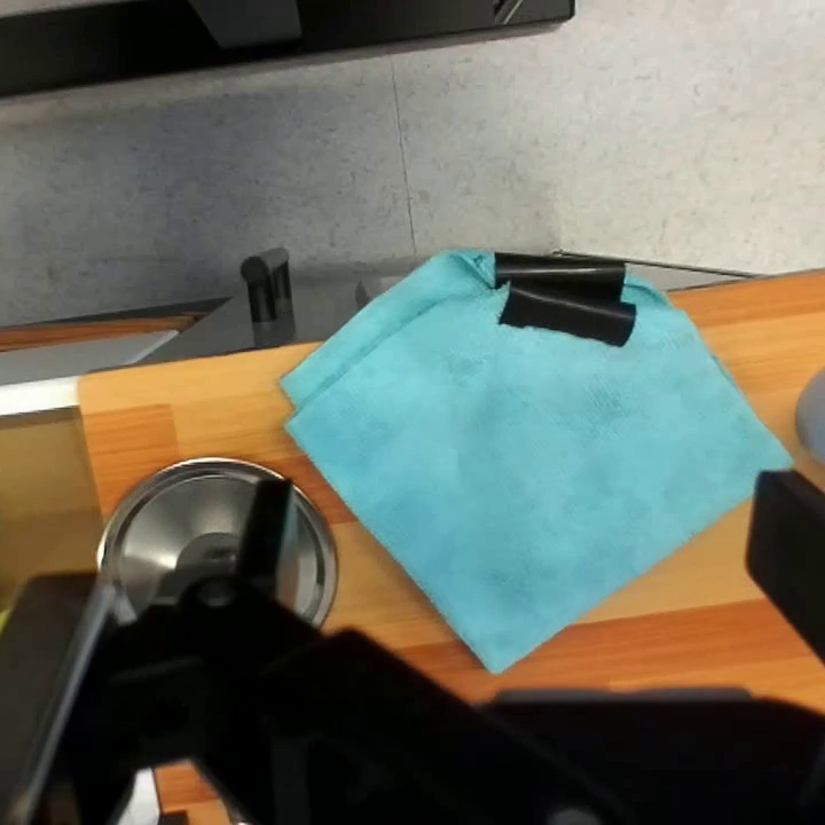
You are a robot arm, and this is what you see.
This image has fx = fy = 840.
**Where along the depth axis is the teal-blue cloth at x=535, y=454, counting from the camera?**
35.1 centimeters

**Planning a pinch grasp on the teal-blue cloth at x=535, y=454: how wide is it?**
15.5 centimeters

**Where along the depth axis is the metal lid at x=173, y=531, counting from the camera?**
35.3 centimeters

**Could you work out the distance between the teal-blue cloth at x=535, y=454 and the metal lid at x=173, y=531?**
15.5 centimeters

